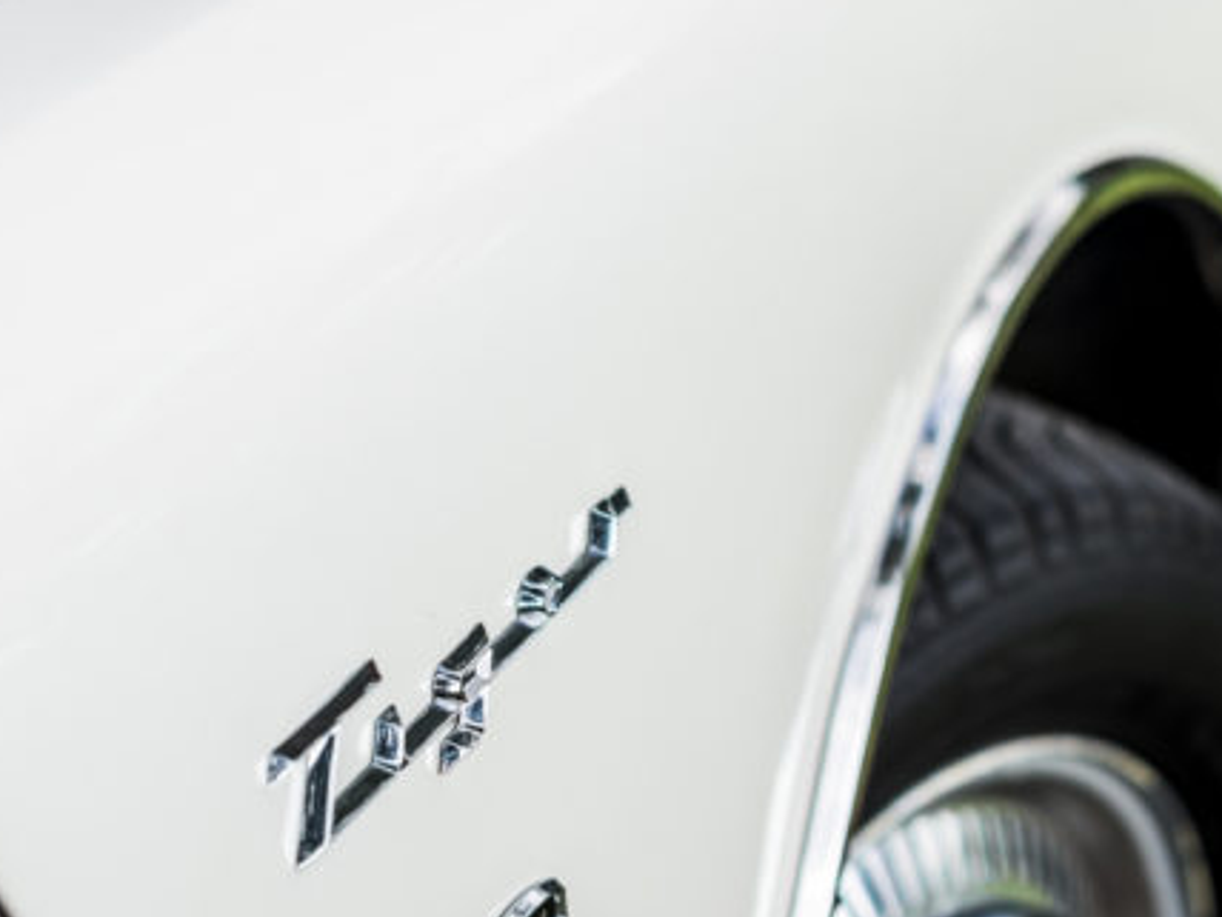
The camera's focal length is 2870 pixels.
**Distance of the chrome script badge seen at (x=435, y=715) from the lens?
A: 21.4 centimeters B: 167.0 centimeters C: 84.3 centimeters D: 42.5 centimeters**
C: 84.3 centimeters

